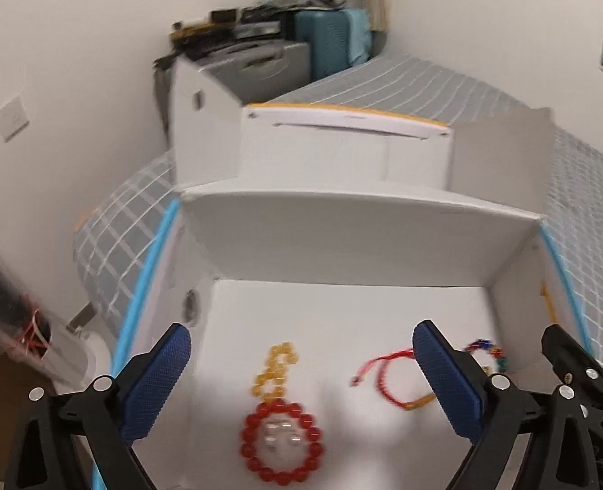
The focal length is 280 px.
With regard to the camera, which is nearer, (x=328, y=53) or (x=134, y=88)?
(x=134, y=88)

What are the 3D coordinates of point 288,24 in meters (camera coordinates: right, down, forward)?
(-0.043, -0.749, 0.717)

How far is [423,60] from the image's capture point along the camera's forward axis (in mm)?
919

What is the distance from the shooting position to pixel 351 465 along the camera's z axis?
6.81 inches

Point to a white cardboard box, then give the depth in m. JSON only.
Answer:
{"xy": [348, 244], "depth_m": 0.238}

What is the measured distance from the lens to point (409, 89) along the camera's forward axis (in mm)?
755

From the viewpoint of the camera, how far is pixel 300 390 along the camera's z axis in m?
0.217

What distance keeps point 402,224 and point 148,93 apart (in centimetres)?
82.5

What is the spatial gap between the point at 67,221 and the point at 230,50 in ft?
2.285

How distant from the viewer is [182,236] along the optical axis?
0.203 m

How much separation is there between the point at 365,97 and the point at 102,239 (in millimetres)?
720

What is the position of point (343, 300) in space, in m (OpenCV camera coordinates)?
(0.043, 0.056, 0.275)

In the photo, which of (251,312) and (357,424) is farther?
(251,312)

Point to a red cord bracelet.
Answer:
(386, 376)

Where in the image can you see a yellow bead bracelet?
(275,368)

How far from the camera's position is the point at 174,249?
0.618 feet

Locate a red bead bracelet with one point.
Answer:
(281, 442)

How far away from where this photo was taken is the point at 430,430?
18.7 centimetres

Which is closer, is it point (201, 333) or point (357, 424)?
point (357, 424)

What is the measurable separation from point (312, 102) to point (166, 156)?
0.385m

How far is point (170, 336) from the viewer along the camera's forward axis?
9.3cm
